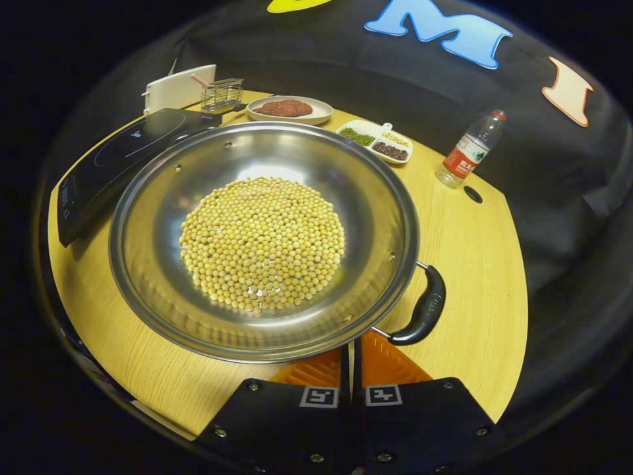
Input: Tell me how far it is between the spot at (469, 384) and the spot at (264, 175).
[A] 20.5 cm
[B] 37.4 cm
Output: B
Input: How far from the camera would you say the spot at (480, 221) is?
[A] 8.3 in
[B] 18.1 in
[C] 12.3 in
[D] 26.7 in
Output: C
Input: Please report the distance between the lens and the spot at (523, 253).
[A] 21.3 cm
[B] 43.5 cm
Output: B
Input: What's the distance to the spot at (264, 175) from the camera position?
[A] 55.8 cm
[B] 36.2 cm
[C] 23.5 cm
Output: C
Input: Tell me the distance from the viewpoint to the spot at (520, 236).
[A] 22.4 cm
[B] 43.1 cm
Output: B
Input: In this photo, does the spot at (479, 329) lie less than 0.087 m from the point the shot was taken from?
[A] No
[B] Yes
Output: A
